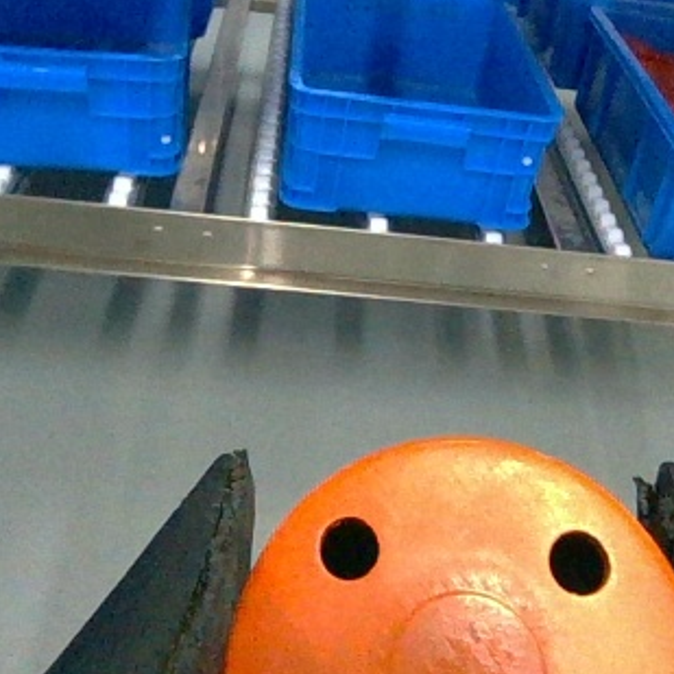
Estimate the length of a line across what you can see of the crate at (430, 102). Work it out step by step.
Physical size ≈ 32.2 cm
Edges: (291, 88), (558, 115)
Size in the image = sqrt((558 - 291)^2 + (115 - 88)^2) = 268 px
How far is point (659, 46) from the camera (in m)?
1.44
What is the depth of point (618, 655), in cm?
7.2
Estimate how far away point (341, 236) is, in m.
1.04
